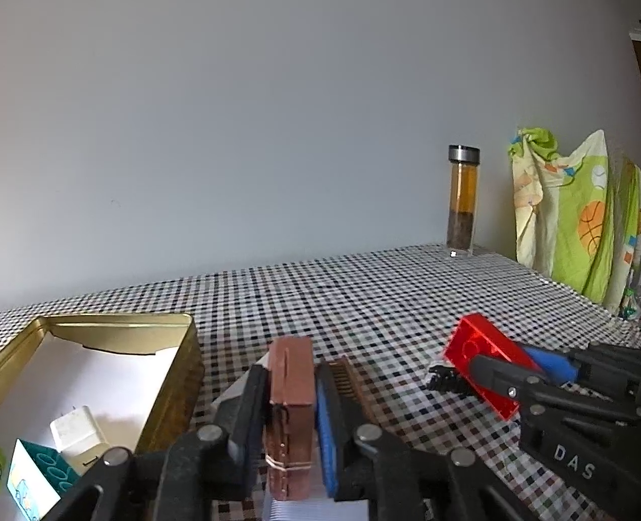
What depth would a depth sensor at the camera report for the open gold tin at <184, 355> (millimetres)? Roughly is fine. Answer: 197
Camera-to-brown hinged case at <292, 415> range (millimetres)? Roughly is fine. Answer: 93
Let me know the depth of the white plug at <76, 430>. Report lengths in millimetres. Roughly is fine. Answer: 130
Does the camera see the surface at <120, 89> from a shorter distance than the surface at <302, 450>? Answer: nope
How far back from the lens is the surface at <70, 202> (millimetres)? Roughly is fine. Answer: 356
